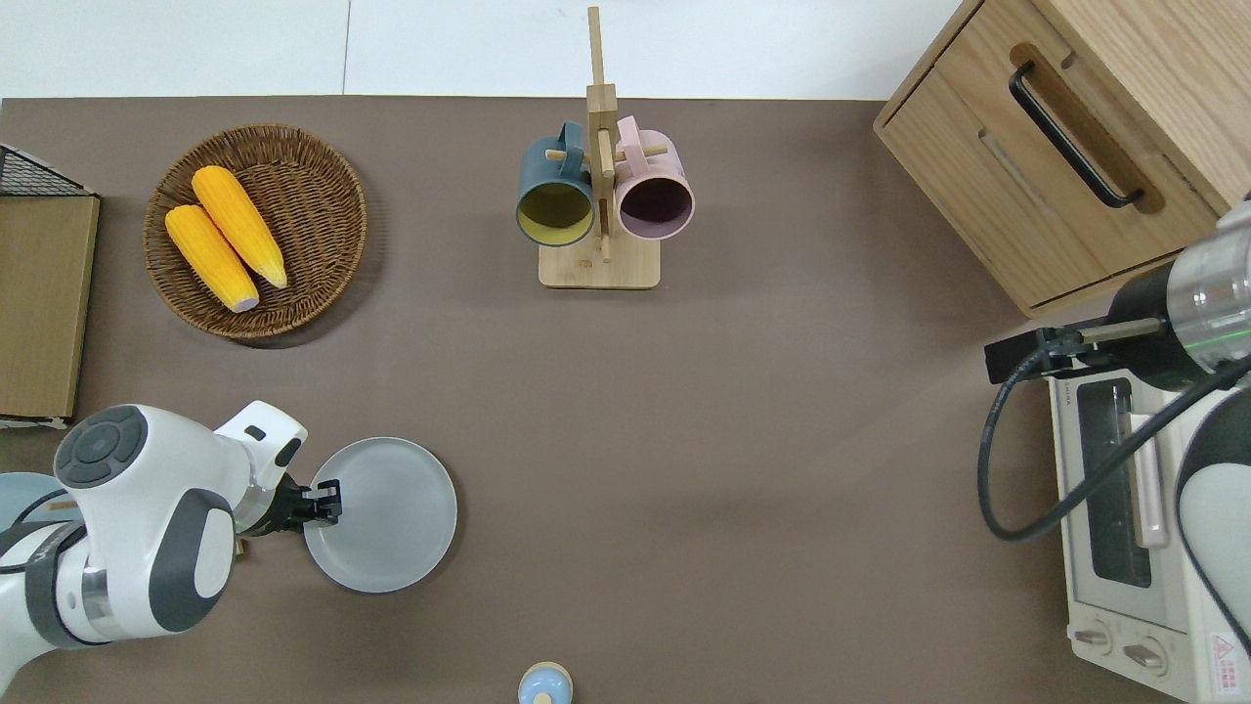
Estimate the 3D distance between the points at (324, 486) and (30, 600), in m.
0.283
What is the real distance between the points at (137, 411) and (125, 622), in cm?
15.6
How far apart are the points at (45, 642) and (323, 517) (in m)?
0.291
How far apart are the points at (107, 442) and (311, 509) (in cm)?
29.1
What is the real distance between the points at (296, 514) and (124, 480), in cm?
26.1
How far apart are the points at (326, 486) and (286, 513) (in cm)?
5.6
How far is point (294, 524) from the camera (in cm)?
81.6
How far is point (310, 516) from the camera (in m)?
0.762
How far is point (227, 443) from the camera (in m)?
0.617
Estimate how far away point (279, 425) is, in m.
0.666
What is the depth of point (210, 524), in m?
0.542
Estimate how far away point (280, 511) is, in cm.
69.1
